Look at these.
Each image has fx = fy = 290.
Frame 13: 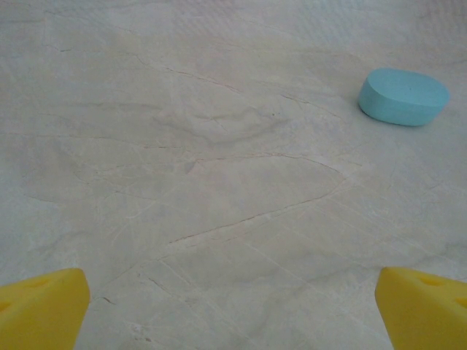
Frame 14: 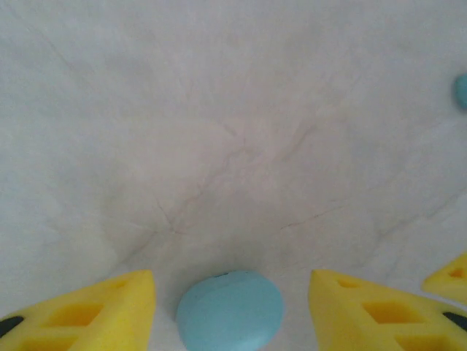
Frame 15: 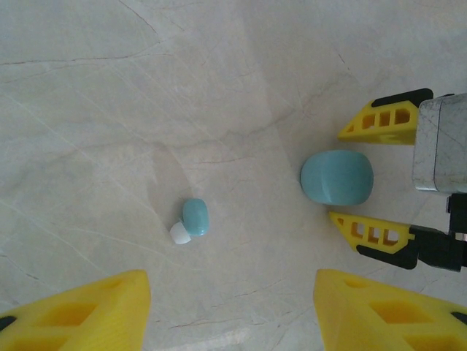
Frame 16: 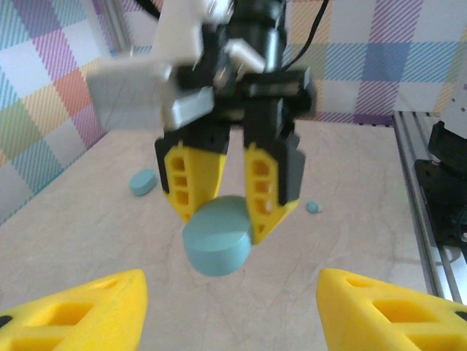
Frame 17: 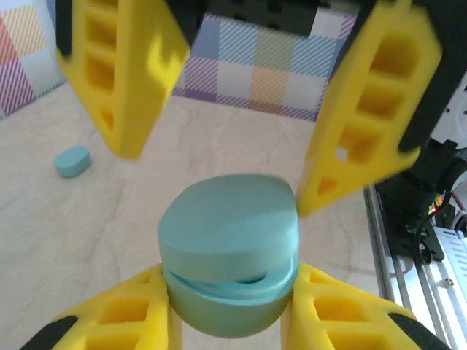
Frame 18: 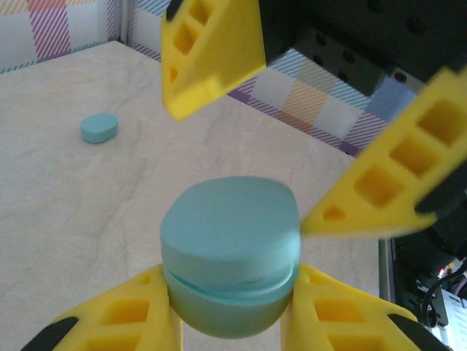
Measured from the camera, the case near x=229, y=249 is 7 centimeters away.
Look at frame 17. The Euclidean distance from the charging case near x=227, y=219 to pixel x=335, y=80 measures 5 centimeters.
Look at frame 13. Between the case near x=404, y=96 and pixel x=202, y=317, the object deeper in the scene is the case near x=404, y=96.
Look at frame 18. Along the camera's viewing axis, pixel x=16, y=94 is 47 centimeters out.
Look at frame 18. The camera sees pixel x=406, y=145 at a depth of 8 centimeters.
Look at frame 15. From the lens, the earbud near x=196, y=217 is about 16 centimeters away.
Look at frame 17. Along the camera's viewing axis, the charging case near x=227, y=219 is 8 centimeters out.
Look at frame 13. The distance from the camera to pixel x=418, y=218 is 17 centimeters.
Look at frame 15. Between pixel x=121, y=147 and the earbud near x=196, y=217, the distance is 6 centimeters.
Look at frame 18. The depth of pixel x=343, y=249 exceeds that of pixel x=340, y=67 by 30 centimeters.
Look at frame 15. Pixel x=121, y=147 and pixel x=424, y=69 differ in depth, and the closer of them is pixel x=121, y=147.
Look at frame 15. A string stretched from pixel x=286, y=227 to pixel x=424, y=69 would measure 25 centimeters.
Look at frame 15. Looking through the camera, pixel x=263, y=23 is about 20 centimeters away.
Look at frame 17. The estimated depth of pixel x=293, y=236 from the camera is 7 centimeters.
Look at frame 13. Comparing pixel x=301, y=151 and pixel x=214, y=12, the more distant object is pixel x=214, y=12.
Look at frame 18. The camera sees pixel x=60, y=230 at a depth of 33 centimeters.
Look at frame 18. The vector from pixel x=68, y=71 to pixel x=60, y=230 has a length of 38 centimeters.
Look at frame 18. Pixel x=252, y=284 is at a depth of 7 centimeters.
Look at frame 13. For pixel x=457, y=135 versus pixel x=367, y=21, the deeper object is pixel x=367, y=21.
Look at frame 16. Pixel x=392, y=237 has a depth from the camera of 43 centimeters.
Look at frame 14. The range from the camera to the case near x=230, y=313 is 15 centimeters.
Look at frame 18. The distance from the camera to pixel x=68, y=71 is 56 centimeters.
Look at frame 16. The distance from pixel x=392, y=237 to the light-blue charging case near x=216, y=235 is 37 centimeters.
